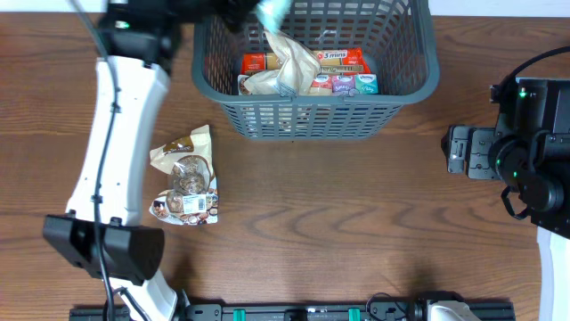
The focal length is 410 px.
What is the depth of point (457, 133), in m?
0.54
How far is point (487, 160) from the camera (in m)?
0.52
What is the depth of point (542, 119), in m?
0.40
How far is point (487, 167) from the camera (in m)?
0.53
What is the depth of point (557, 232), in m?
0.36
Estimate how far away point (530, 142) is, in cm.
41.3
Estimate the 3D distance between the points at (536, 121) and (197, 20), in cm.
41.5
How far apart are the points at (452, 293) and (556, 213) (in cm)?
40.9
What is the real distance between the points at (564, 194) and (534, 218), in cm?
4.9
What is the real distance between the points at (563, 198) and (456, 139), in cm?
20.5
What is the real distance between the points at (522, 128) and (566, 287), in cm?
15.7
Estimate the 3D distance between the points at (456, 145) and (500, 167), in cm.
7.9
